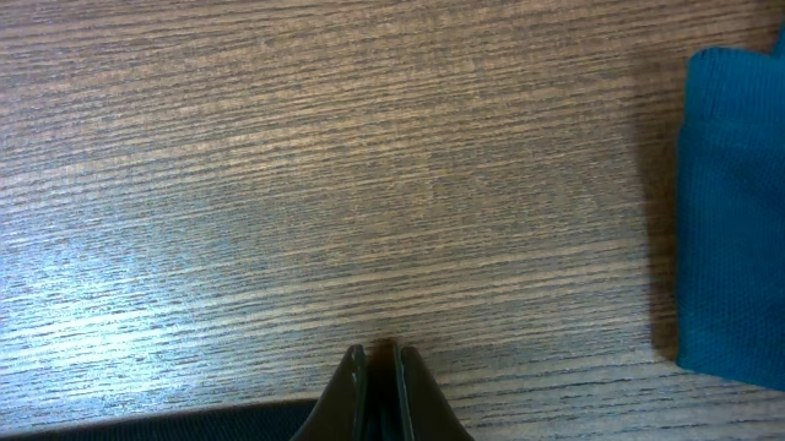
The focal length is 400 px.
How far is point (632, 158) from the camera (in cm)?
10.7
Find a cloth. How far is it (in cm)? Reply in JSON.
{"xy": [731, 136], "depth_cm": 9.4}
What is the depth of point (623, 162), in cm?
10.7
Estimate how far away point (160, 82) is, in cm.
11.6
